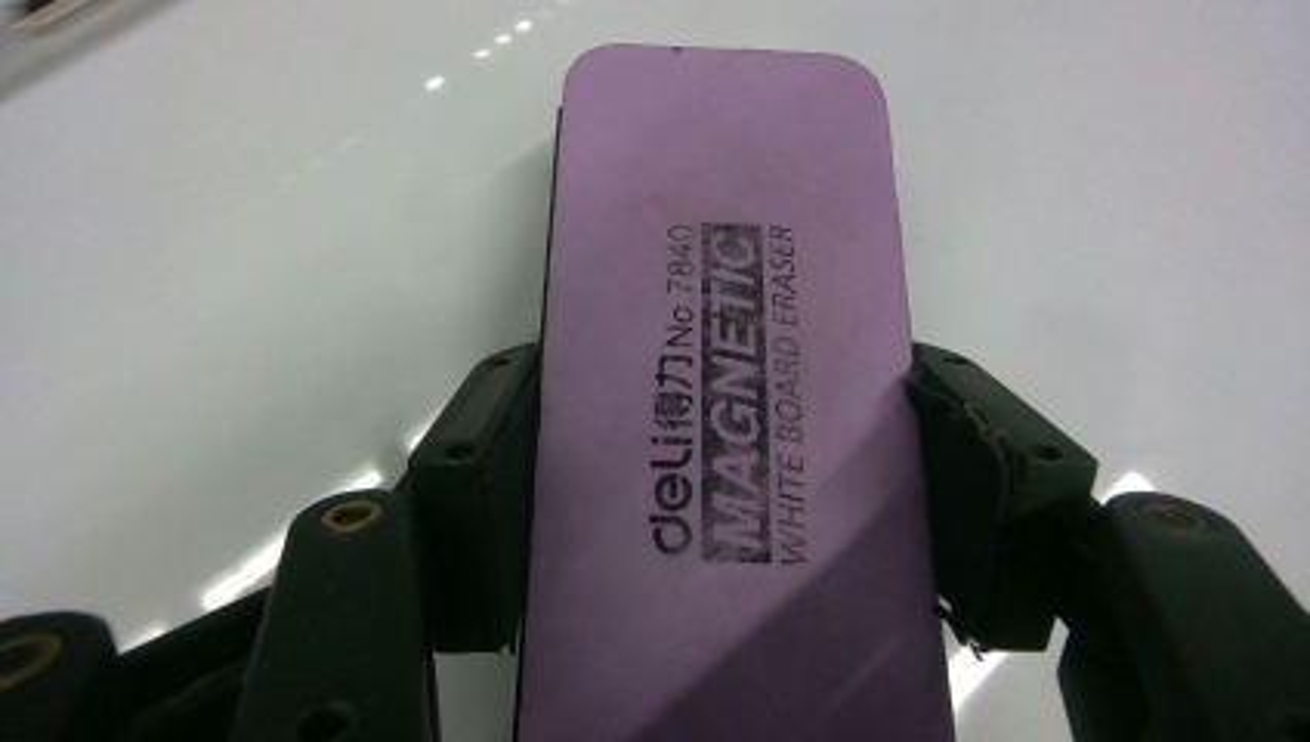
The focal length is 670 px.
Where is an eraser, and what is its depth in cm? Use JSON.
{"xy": [733, 626], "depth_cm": 7.4}
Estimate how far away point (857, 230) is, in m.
0.089
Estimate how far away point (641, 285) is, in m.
0.086
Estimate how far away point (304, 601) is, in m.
0.051
